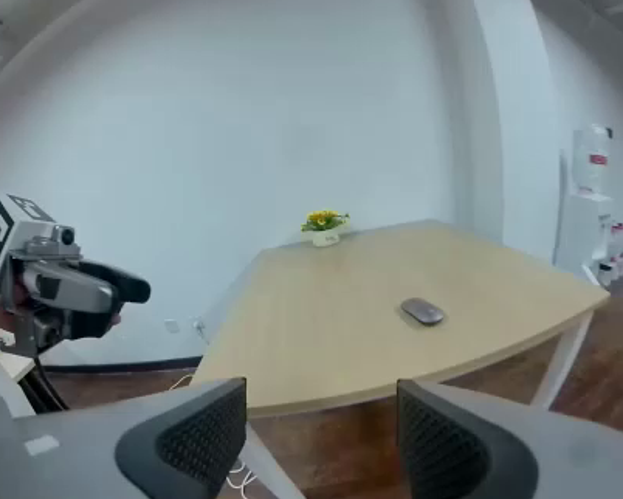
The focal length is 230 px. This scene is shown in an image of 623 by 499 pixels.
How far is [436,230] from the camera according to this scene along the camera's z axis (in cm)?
102.5

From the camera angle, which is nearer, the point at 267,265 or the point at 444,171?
the point at 267,265

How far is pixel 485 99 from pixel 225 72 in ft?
4.40

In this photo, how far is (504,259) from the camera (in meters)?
0.61

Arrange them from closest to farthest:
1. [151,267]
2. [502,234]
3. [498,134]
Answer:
[498,134], [502,234], [151,267]

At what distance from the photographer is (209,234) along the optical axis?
4.148 feet

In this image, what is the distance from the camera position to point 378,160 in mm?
1173

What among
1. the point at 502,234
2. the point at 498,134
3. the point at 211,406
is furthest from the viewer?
the point at 502,234

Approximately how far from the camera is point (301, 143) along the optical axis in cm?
114.6

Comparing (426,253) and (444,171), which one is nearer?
(426,253)

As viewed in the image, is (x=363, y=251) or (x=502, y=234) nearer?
(x=363, y=251)

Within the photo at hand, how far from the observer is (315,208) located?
1.24 m

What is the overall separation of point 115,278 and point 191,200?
3.633 ft

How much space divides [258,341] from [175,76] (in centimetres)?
138.9

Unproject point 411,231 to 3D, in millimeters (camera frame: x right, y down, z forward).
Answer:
(486, -92, 1086)

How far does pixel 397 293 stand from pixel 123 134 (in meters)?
1.60

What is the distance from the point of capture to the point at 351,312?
551mm

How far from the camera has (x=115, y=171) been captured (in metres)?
1.14

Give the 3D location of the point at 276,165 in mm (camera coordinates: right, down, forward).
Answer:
(-180, -433, 1173)

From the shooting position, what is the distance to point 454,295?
50.6 cm

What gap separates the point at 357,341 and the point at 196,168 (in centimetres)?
118.5

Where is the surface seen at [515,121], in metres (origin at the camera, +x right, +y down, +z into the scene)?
(1.018, -0.679, 0.883)

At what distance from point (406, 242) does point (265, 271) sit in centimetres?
60.7
